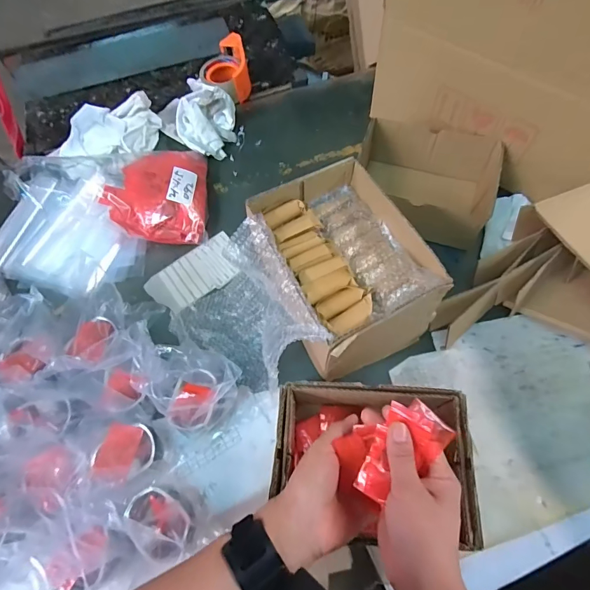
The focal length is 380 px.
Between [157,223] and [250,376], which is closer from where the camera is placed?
[250,376]

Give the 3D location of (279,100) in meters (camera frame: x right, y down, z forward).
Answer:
(-0.032, -0.396, 0.778)

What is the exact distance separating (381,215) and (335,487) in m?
0.295

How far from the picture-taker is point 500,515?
1.419ft

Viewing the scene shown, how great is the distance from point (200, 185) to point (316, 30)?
84.6cm

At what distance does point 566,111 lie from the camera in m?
0.454

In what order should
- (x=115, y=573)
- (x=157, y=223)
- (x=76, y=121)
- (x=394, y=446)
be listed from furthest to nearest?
(x=76, y=121)
(x=157, y=223)
(x=115, y=573)
(x=394, y=446)

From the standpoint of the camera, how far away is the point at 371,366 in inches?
20.19

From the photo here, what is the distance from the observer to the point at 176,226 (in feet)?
1.978

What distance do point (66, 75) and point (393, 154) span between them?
0.701 m

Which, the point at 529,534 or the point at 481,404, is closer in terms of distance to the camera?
the point at 529,534

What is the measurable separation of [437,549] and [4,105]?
87.9 centimetres

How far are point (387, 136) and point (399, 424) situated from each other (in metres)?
0.469

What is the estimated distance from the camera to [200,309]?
576mm

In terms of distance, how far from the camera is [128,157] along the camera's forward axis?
2.241 feet

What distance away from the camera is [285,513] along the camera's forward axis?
0.322 m

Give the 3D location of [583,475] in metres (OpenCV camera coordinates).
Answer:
(0.338, 0.212, 0.447)

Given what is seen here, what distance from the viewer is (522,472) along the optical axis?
1.487ft

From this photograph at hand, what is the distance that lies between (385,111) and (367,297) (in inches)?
17.53

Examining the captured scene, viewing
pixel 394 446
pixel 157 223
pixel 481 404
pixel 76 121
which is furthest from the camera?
pixel 76 121

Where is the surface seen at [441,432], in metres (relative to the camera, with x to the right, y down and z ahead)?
(0.122, 0.115, 0.317)

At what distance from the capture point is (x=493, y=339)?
1.740 feet

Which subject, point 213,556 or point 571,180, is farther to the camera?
point 571,180
